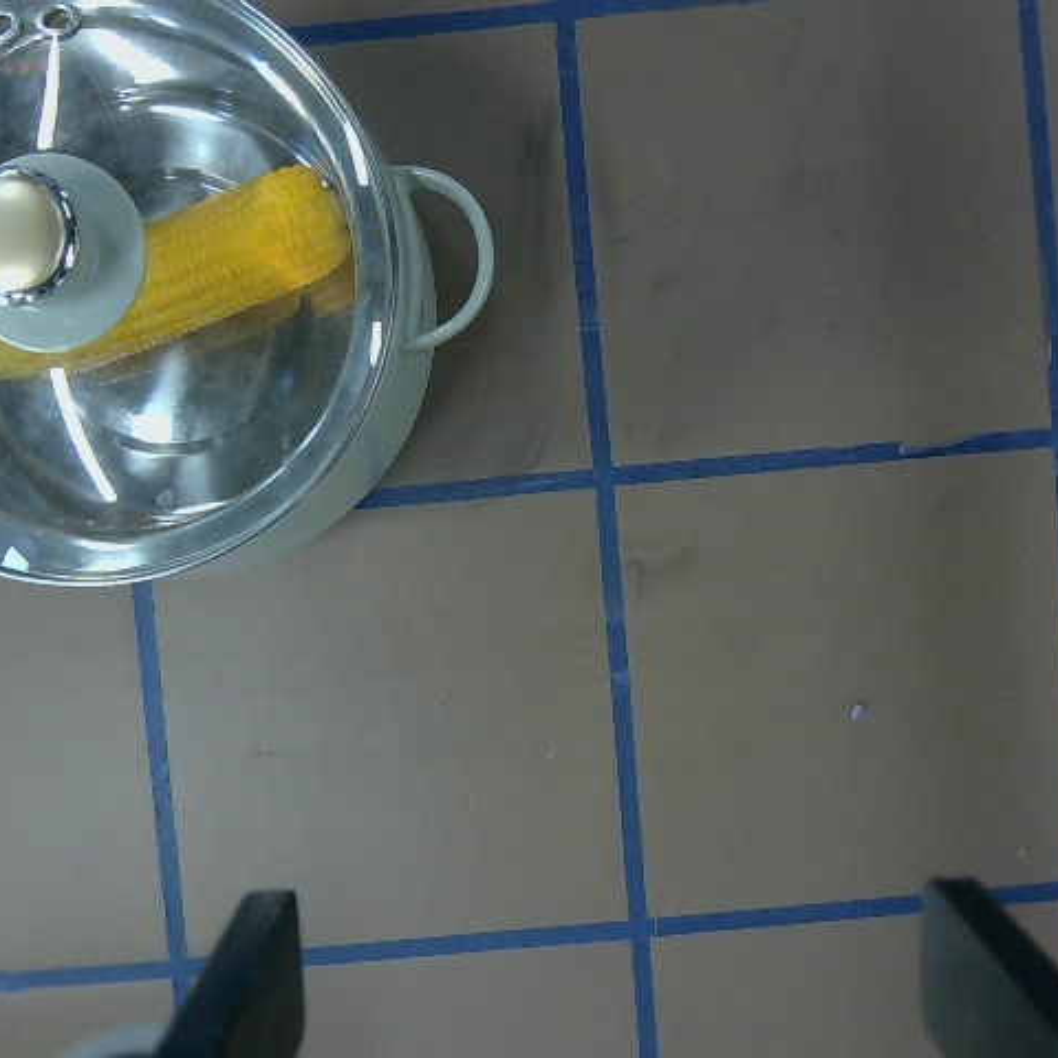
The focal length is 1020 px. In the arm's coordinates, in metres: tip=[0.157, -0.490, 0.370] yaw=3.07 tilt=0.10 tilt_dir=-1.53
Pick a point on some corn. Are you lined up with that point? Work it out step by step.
Corn: at (270, 236)
Where the gripper would land: (562, 646)
Offset right in the image ~ -0.122 m
Offset up in the image ~ 0.186 m
Image right, in the arm's axes = (cos(yaw), sin(yaw)) = (cos(3.07), sin(3.07)) = (-0.997, 0.072)
Image up, in the arm's axes = (-sin(yaw), cos(yaw)) = (-0.072, -0.997)
Move = offset right * image right + offset up * image up = -0.122 * (-0.997, 0.072) + 0.186 * (-0.072, -0.997) = (0.108, -0.194) m
Goal = tip + move = (0.157, -0.490) + (0.108, -0.194) = (0.265, -0.684) m
Length of the move = sqrt(0.108**2 + (-0.194)**2) = 0.222 m
Lined up (within 0.02 m)? 0.222 >= 0.02, so no
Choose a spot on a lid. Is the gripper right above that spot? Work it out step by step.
Lid: at (109, 254)
Where the gripper would land: (562, 646)
Offset right in the image ~ -0.158 m
Offset up in the image ~ 0.158 m
Image right, in the arm's axes = (cos(yaw), sin(yaw)) = (cos(3.07), sin(3.07)) = (-0.997, 0.072)
Image up, in the arm's axes = (-sin(yaw), cos(yaw)) = (-0.072, -0.997)
Move = offset right * image right + offset up * image up = -0.158 * (-0.997, 0.072) + 0.158 * (-0.072, -0.997) = (0.146, -0.169) m
Goal = tip + move = (0.157, -0.490) + (0.146, -0.169) = (0.303, -0.659) m
Length of the move = sqrt(0.146**2 + (-0.169)**2) = 0.223 m
Lined up (within 0.02 m)? 0.223 >= 0.02, so no
